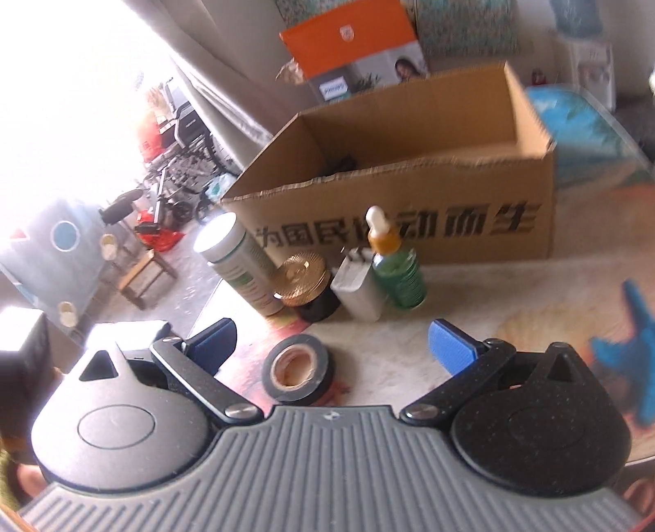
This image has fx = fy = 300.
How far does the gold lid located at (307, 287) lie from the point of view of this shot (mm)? 274
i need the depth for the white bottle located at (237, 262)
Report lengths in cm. 28
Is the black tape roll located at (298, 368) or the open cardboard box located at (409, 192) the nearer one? open cardboard box
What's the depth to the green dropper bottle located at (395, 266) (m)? 0.23
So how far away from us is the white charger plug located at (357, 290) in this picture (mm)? 240
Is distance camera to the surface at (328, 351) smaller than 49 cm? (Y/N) Y
